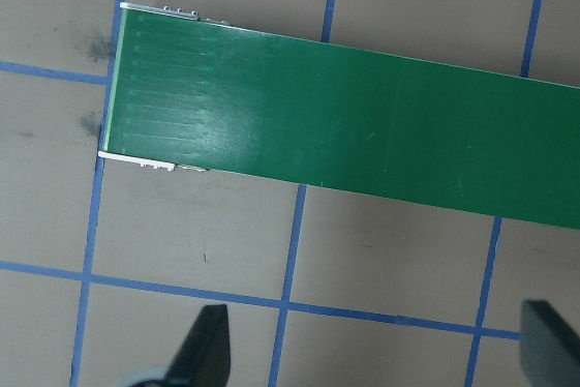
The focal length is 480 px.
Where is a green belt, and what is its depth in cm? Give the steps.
Pixel: (208, 95)
Opposite edges: (381, 196), (403, 58)
Span in the image = sqrt((403 - 381)^2 + (196 - 58)^2) = 140 px
Physical span ≈ 14.7 cm
Distance = focal length * physical span / span in the image = 480 * 14.7 / 140 = 50.4 cm
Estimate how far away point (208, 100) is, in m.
0.500
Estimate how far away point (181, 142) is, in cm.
50.2
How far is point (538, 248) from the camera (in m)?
0.590
